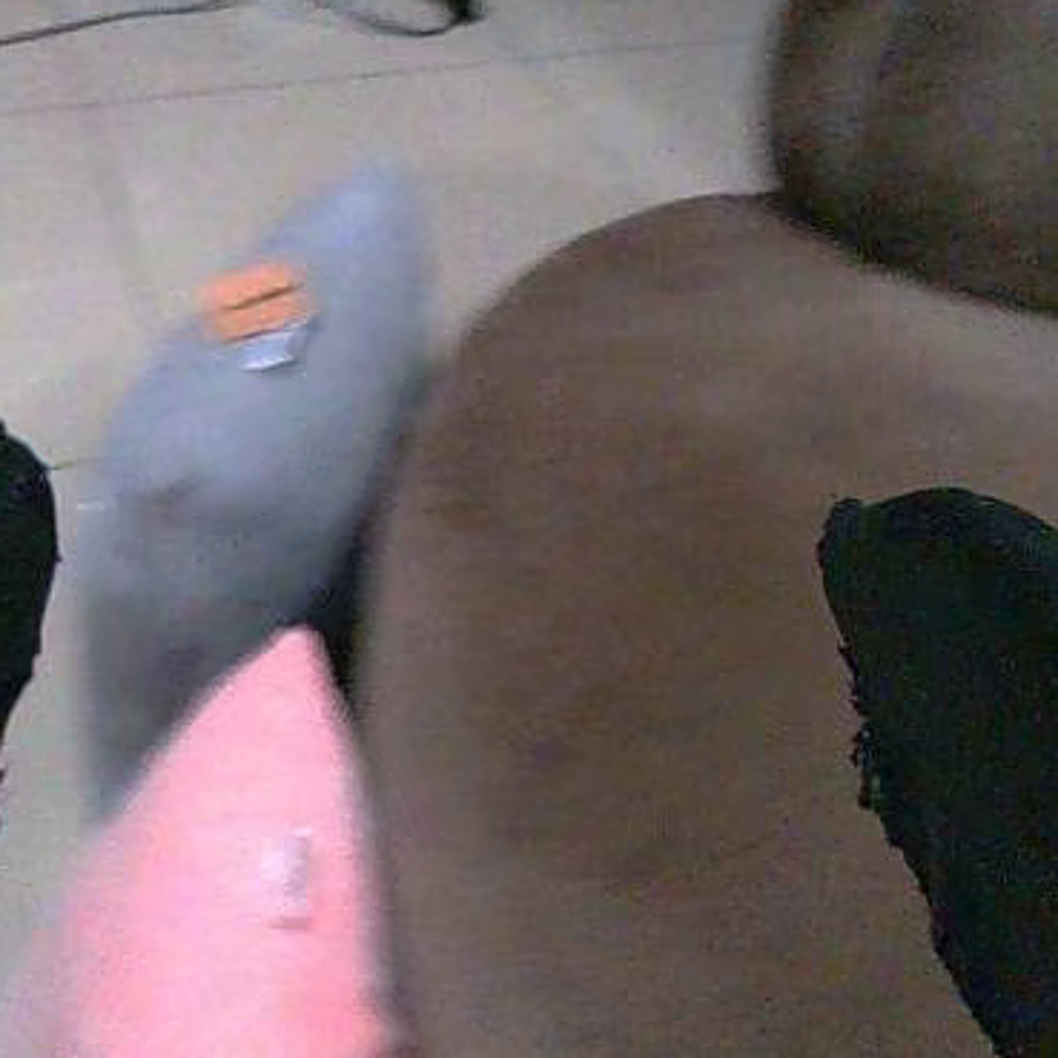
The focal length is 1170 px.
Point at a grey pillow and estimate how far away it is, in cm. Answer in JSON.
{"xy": [242, 474], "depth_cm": 44.0}
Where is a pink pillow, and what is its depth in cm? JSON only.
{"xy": [202, 982], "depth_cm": 35.2}
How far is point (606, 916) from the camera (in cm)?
32.7
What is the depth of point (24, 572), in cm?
9.2
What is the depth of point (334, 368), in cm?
49.0
